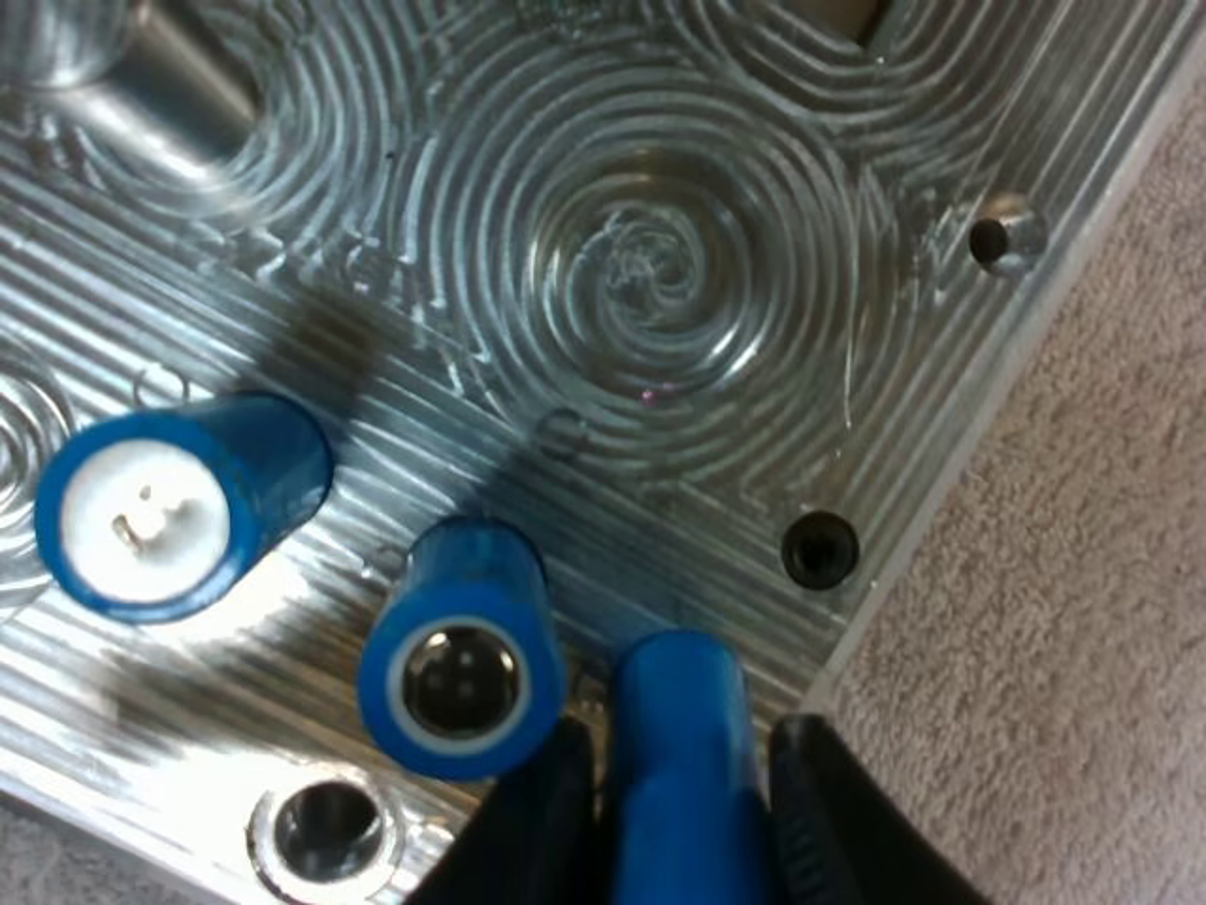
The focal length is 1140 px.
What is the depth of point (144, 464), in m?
0.097
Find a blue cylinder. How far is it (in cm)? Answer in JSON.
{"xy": [164, 500], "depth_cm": 9.7}
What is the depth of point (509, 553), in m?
0.130
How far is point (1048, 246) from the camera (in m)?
0.153
